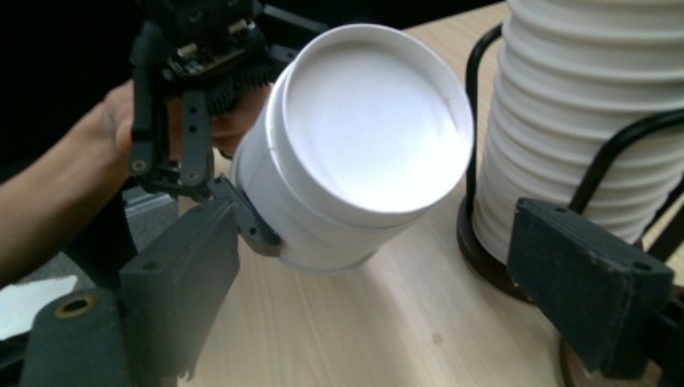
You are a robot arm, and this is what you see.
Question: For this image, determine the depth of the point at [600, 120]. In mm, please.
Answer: 129 mm

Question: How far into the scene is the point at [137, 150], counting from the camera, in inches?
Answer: 6 in

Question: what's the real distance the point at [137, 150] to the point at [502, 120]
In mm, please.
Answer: 164 mm

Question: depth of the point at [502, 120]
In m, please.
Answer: 0.16 m

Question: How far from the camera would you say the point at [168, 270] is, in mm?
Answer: 61 mm

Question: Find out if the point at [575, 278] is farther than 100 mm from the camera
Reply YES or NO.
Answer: NO

